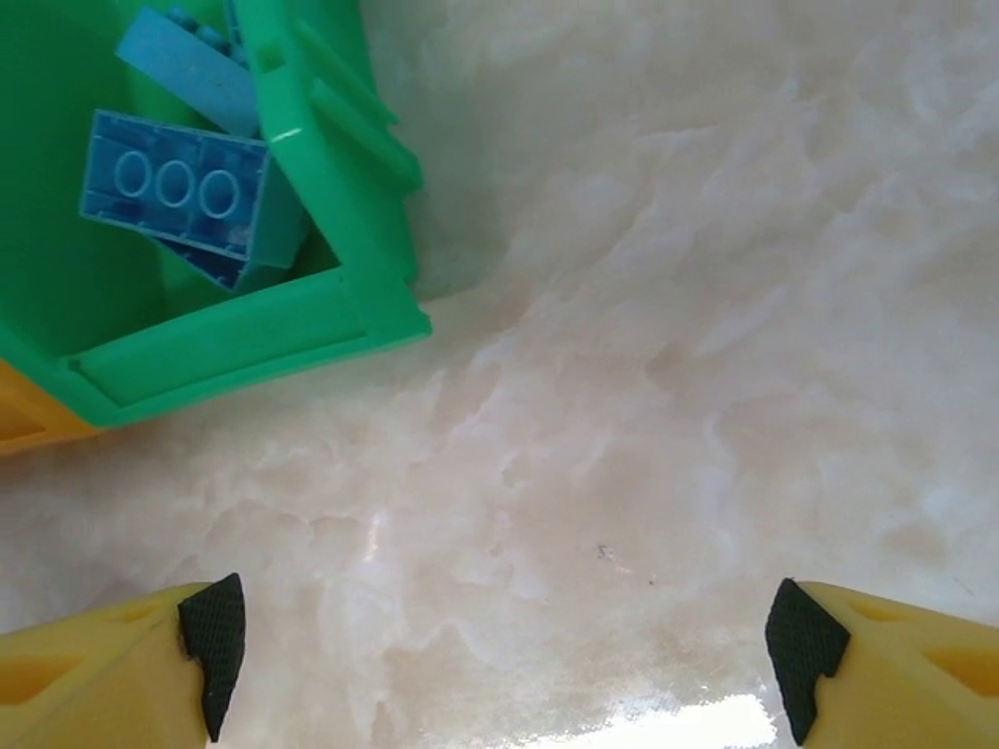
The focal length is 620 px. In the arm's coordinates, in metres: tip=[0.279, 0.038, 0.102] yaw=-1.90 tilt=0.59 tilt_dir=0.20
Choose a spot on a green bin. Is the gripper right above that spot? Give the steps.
Green bin: at (250, 336)
Spot straight below the gripper: (602, 513)
Error right in the image ≈ -0.093 m
Error up in the image ≈ 0.052 m
Image right, in the arm's axes = (cos(yaw), sin(yaw)) = (cos(-1.90), sin(-1.90)) = (-0.323, -0.946)
Image up, in the arm's axes = (-sin(yaw), cos(yaw)) = (0.946, -0.323)
Move = error right × image right + error up × image up = -0.093 × (-0.323, -0.946) + 0.052 × (0.946, -0.323) = (0.079, 0.071) m
New position = tip + move = (0.279, 0.038) + (0.079, 0.071) = (0.358, 0.109) m
Length of the move = √(0.079² + 0.071²) = 0.106 m
Lined up (within 0.02 m)? 0.106 ≥ 0.02, so no
